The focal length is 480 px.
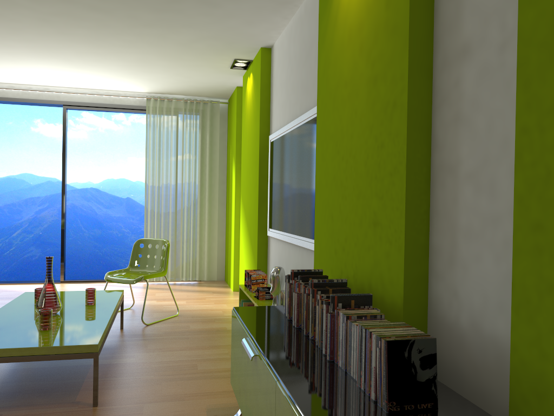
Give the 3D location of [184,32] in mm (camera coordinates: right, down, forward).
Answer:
(-818, -1548, 4230)

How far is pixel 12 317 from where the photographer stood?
3.21 metres

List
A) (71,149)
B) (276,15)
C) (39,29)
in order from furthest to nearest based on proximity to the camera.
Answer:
(71,149), (39,29), (276,15)

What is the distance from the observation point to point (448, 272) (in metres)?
1.68

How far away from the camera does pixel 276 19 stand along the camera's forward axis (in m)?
3.90

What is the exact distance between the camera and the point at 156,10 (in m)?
3.76

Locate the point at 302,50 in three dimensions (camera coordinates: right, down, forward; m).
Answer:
(0.19, -1.16, 3.55)

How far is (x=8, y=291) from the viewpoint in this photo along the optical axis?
590cm

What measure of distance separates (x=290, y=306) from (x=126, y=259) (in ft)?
36.6

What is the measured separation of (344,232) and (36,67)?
4.69 metres

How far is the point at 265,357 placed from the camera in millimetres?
1751

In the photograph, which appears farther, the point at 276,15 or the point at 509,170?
the point at 276,15

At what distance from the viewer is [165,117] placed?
21.9 feet

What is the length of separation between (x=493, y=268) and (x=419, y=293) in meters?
0.39

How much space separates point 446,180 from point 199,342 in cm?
280

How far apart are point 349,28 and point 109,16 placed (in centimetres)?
241

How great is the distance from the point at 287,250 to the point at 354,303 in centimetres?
214

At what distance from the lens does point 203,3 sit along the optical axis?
3.61m

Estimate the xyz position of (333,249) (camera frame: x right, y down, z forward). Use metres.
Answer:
(0.30, 0.22, 2.53)

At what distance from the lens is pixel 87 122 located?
40.6 feet

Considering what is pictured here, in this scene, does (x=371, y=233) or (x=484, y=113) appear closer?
(x=484, y=113)

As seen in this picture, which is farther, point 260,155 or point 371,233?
point 260,155

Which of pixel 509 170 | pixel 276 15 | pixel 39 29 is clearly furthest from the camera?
pixel 39 29
